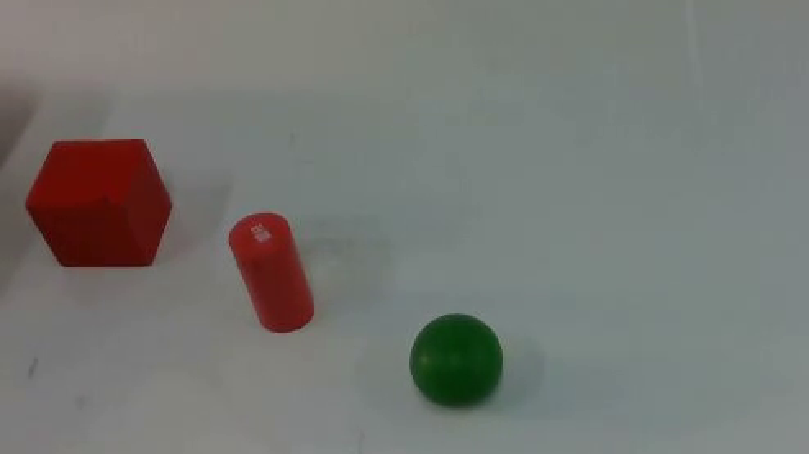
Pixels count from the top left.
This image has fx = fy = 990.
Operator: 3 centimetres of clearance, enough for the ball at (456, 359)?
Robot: Nope
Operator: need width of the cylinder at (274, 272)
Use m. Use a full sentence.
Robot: The real-world width of the cylinder at (274, 272) is close to 0.029 metres.
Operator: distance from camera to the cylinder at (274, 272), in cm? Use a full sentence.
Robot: The cylinder at (274, 272) lies at roughly 47.7 centimetres from the camera.
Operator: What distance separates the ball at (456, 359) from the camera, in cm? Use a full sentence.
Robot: The ball at (456, 359) has a depth from the camera of 45.5 centimetres.
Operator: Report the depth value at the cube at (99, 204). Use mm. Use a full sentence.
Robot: The z-distance from the camera to the cube at (99, 204) is 508 millimetres.
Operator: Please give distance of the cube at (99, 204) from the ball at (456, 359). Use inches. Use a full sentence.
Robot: From the cube at (99, 204) to the ball at (456, 359) it is 8.1 inches.
